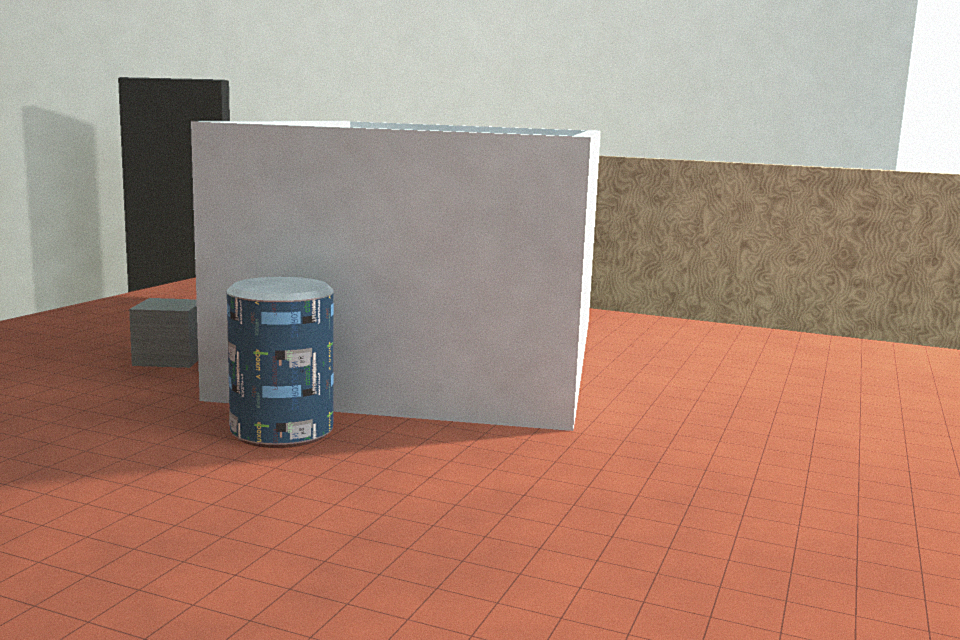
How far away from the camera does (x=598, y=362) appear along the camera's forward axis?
2.981 feet

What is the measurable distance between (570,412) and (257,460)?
234 millimetres

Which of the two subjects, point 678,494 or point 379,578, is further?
point 678,494

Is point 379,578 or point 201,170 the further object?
point 201,170

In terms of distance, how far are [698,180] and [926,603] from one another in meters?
0.84

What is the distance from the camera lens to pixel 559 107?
4.55 m

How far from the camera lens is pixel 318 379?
65.0 centimetres

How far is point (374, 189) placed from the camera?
690 millimetres

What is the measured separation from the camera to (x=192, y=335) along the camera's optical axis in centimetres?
84.3

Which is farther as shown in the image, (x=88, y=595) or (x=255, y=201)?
(x=255, y=201)

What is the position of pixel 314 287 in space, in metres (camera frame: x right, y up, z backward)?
(-0.116, 0.023, -0.652)

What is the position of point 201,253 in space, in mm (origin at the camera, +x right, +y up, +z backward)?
(-216, 52, -720)

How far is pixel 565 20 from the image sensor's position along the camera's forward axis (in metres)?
4.46

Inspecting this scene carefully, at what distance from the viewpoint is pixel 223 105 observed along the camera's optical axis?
2936mm

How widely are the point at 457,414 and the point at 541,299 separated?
11.2 cm

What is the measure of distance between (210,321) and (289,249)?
89 mm

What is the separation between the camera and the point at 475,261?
2.265 ft
